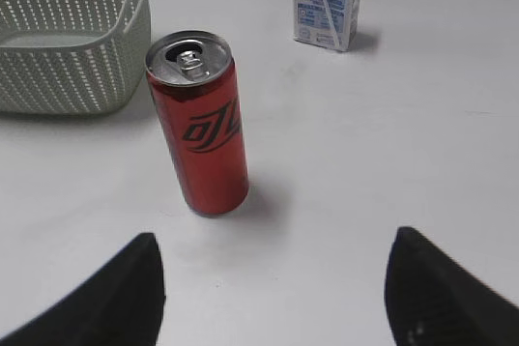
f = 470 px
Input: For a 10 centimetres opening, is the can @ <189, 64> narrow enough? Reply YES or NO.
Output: YES.
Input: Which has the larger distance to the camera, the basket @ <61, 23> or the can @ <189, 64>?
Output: The basket.
